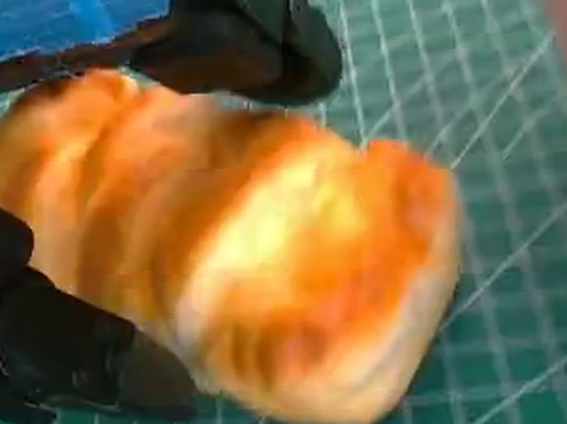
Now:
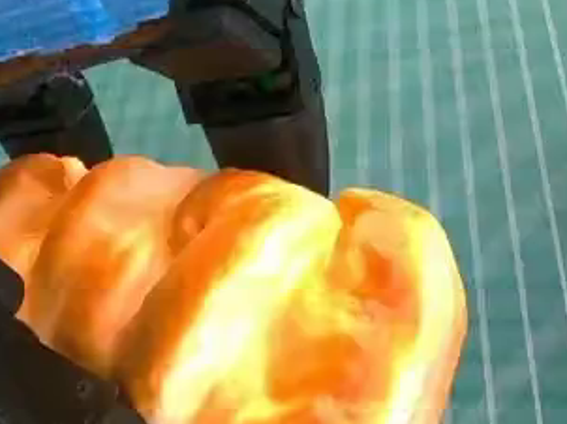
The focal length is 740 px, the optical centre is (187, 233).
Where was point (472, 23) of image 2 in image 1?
out of view
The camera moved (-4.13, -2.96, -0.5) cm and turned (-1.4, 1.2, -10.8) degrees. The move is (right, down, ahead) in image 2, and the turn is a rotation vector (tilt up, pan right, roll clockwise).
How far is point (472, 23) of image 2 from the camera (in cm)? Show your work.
In image 1: out of view, so can't triangulate
Depth: about 25.6 cm
